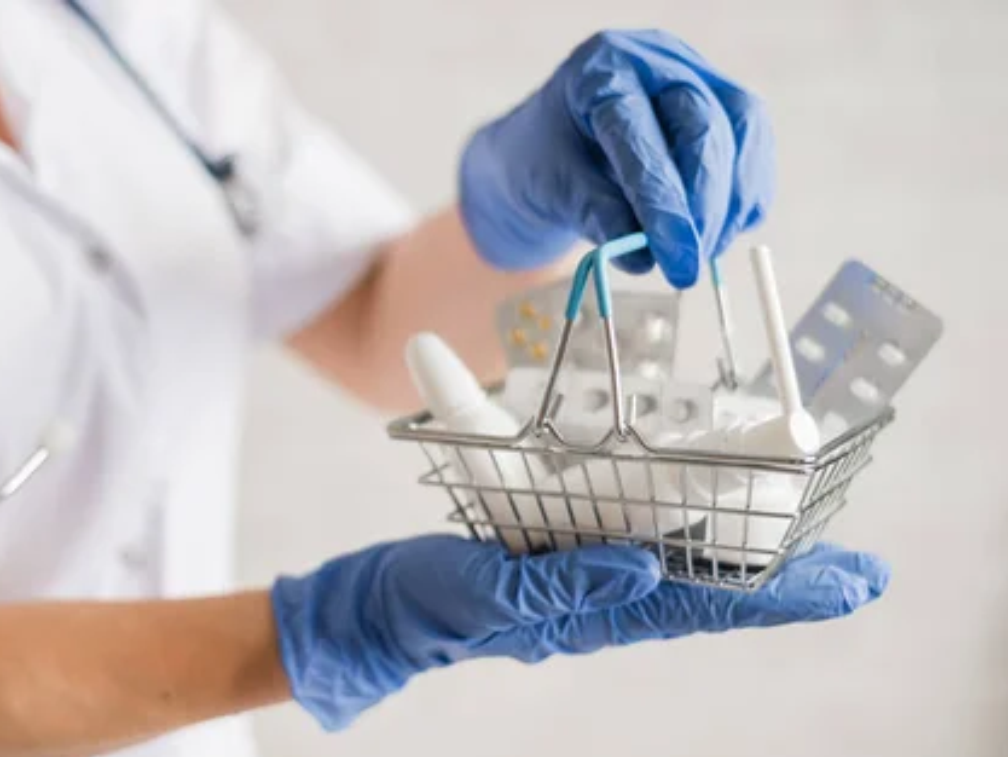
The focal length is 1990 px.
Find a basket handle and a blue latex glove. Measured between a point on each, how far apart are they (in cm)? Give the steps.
Basket handle: pixel (610, 344), depth ≈ 61.1 cm
Blue latex glove: pixel (518, 608), depth ≈ 64.9 cm
Difference across the image ≈ 8.8 cm
Depth difference = 64.9 - 61.1 = 3.8 cm
Straight-line distance = √(difference across the image² + depth difference²) = √(8.8² + 3.8²) = 9.6 cm
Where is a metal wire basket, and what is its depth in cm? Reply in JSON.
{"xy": [639, 477], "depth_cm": 63.4}
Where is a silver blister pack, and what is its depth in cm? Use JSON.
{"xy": [856, 347], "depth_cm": 68.4}
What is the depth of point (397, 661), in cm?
69.9
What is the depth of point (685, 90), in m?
0.70
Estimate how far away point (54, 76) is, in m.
0.84
